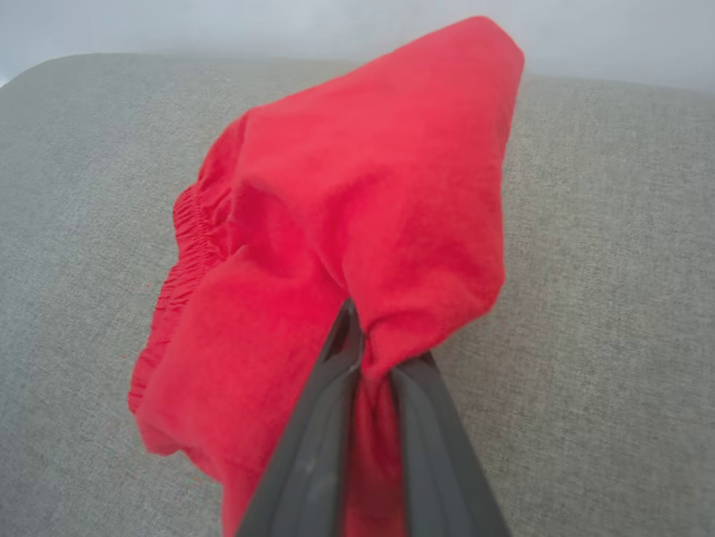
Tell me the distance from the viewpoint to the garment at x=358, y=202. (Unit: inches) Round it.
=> 4 in.
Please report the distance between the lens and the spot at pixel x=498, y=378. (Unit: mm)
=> 149 mm.
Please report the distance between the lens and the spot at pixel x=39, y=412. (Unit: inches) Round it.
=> 8 in.
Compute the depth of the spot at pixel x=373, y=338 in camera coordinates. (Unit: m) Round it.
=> 0.08 m.
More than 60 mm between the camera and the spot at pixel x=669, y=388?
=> Yes.
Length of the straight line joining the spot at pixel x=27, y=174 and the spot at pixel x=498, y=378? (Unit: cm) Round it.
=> 37 cm.
